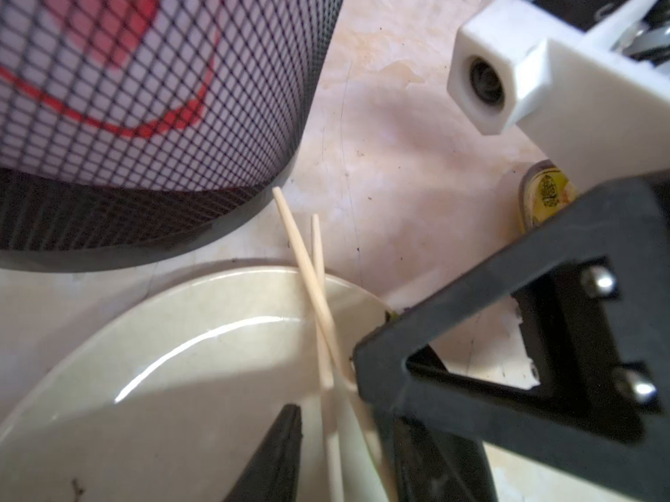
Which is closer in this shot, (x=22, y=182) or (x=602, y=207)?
(x=602, y=207)

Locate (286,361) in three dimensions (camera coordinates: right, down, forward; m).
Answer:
(-0.019, 0.040, 0.115)

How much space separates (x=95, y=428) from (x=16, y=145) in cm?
7.5

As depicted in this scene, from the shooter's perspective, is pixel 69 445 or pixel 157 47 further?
pixel 69 445

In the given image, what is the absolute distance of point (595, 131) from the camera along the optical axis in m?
0.088

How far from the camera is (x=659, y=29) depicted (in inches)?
3.23

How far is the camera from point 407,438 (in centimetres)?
7.3

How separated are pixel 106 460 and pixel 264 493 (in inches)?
2.34

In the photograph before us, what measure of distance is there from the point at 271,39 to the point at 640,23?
0.108m

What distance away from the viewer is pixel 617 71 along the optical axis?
0.075 m

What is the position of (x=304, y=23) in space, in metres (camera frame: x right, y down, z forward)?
(-0.009, -0.063, 0.088)

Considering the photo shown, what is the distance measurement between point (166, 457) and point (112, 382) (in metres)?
0.028

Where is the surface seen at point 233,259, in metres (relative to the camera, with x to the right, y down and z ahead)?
(-0.045, 0.004, 0.133)

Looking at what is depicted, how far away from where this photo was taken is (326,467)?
103mm

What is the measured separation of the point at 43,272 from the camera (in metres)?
0.113

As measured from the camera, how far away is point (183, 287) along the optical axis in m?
0.105

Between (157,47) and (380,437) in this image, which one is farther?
(380,437)

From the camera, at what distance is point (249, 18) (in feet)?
0.236

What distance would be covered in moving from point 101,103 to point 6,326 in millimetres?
86

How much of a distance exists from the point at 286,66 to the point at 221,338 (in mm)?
91

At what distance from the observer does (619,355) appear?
0.211 feet
